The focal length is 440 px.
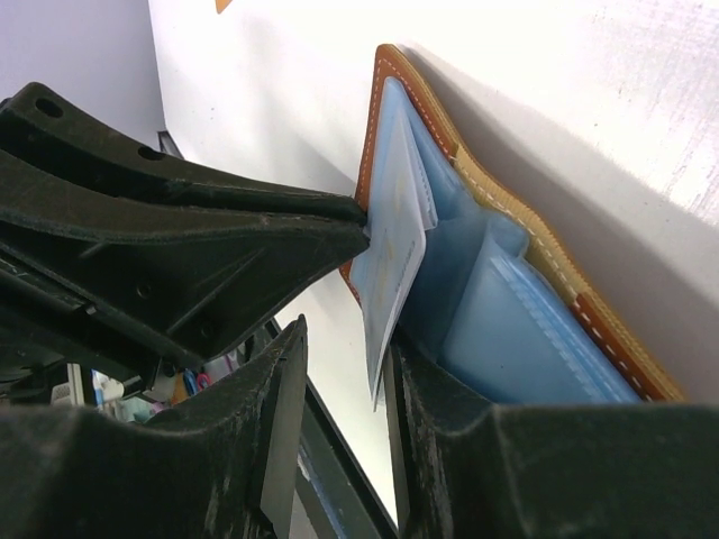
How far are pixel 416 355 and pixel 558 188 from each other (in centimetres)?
5.1

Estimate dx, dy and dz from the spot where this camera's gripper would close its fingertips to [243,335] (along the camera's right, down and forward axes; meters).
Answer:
(-0.040, 0.005, 0.022)

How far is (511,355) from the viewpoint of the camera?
0.096 meters

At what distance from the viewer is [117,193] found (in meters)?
0.152

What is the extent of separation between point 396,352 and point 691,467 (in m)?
0.082

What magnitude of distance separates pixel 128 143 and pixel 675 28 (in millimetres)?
160

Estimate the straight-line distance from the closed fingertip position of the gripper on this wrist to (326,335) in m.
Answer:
0.100

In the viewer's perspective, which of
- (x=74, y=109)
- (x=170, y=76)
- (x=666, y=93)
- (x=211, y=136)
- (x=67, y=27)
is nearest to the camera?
(x=666, y=93)

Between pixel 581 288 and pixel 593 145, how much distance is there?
31mm

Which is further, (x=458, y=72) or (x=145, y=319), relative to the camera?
(x=145, y=319)

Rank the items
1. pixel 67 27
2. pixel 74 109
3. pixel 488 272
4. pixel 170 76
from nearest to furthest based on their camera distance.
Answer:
1. pixel 488 272
2. pixel 74 109
3. pixel 170 76
4. pixel 67 27

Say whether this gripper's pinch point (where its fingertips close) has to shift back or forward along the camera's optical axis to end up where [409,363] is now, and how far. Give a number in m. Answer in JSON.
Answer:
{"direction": "back", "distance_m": 0.047}

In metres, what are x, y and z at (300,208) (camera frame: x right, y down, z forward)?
(-0.023, -0.024, 0.164)

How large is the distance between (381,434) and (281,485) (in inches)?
4.86

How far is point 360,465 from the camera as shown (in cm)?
24.7

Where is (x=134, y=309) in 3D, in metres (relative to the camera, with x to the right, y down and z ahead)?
(-0.078, 0.013, 0.150)

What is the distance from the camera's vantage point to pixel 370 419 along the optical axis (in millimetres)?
222

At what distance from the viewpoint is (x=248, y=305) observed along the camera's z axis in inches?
6.69

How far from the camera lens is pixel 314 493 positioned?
0.341 meters

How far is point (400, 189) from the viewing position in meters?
0.127

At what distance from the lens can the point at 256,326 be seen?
0.172 m

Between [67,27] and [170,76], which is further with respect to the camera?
[67,27]

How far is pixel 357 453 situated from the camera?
9.66 inches

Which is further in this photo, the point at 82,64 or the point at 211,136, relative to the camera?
the point at 82,64

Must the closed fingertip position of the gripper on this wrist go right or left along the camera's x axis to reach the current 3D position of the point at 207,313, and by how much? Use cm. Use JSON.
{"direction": "left", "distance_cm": 5.4}

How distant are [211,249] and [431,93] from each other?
0.282 ft

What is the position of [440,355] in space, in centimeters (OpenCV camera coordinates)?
(2.1, 2.3, 12.0)
